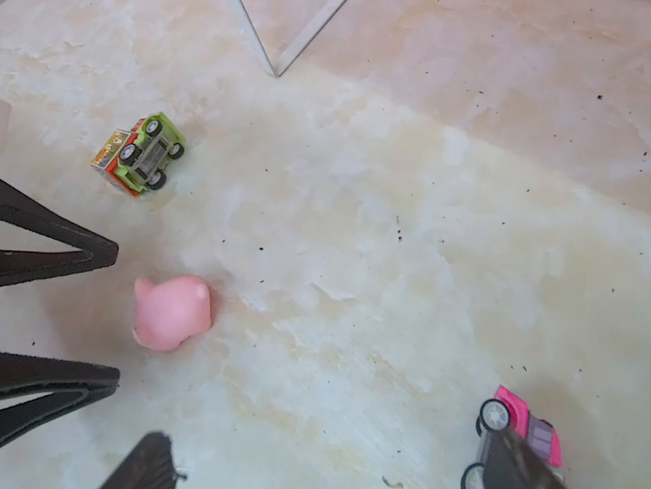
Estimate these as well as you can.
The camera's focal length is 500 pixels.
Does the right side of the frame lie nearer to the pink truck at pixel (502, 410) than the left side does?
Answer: yes
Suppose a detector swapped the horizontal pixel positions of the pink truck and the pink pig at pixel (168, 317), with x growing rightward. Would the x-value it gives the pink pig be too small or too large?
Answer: too large
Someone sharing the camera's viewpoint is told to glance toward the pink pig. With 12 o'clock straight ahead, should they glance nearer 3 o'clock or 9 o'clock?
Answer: 9 o'clock
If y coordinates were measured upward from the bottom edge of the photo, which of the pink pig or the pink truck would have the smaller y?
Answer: the pink truck
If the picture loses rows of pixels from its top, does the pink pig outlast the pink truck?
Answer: no
